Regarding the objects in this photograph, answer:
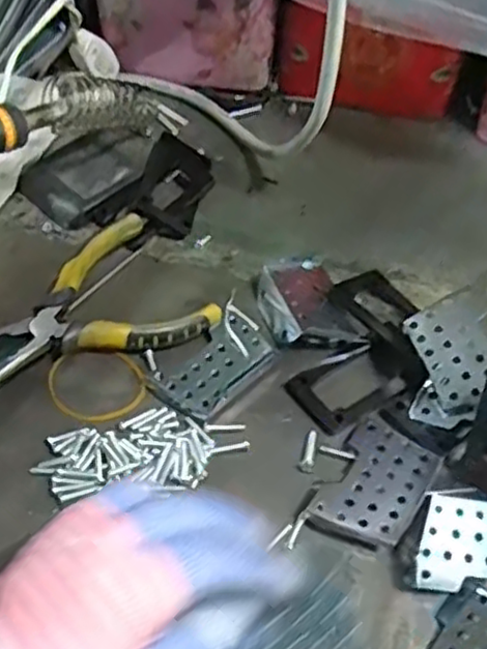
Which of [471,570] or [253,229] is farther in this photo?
[253,229]

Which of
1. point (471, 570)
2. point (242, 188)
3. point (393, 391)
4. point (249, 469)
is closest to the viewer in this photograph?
point (471, 570)

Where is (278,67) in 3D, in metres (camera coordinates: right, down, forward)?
(0.024, -0.193, 0.580)

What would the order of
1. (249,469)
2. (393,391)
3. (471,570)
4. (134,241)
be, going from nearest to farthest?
(471,570) < (249,469) < (393,391) < (134,241)

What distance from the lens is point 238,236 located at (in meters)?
0.48

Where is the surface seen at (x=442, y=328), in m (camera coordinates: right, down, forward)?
(0.109, 0.004, 0.406)

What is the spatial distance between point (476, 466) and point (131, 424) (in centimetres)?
18.1

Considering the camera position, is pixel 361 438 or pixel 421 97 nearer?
pixel 361 438

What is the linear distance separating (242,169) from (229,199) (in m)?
0.04

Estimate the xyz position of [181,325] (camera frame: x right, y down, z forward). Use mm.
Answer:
(-37, 1, 413)

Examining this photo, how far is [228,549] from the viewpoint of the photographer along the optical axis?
237mm

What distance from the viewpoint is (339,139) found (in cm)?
55.5

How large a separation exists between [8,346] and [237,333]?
133mm

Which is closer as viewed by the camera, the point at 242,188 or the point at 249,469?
the point at 249,469

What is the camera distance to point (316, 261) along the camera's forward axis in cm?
46.5

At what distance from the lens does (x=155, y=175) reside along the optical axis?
1.670ft

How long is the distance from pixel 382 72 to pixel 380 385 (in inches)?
10.13

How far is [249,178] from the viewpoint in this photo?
520mm

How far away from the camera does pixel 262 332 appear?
16.80 inches

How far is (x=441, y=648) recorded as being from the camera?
0.31m

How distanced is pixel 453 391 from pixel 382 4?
0.25 metres

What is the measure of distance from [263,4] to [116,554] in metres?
0.44

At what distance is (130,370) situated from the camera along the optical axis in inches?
16.09
